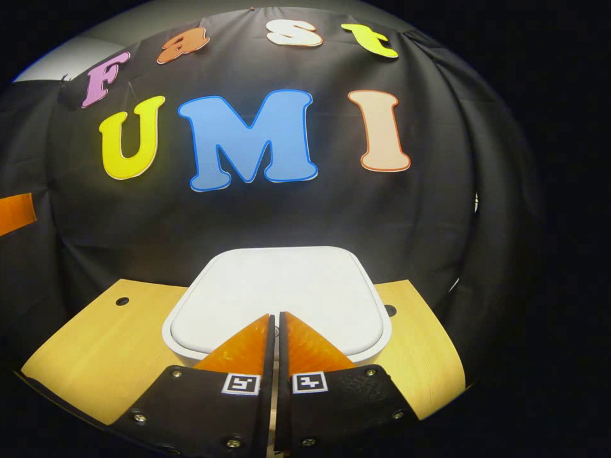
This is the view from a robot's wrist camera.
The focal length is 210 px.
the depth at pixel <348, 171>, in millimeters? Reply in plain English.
From where the picture was taken, pixel <348, 171> is about 493 millimeters away.
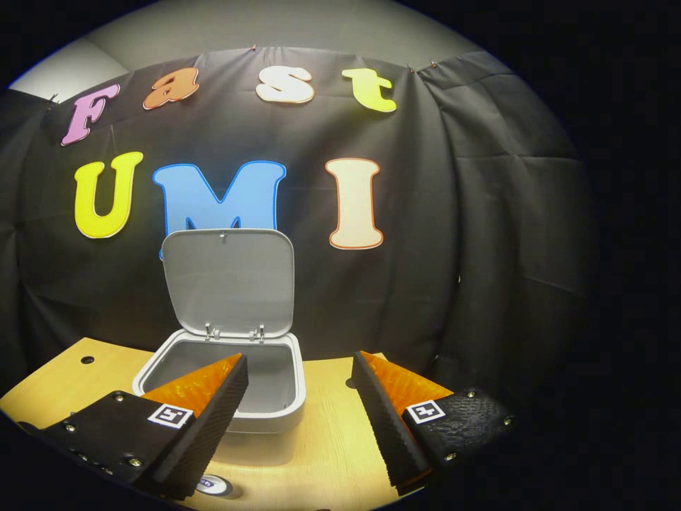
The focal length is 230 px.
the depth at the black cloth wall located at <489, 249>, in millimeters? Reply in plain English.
From where the picture was taken, the black cloth wall located at <489, 249> is about 630 millimeters away.
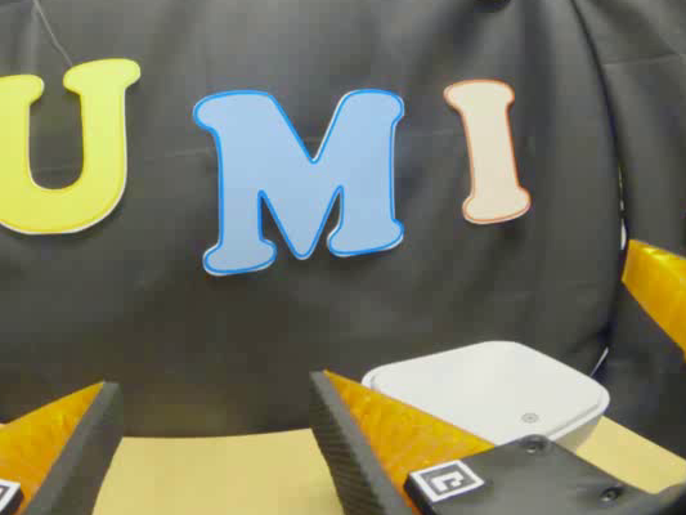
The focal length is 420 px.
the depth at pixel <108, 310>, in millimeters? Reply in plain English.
From where the picture was taken, pixel <108, 310> is about 639 millimeters away.
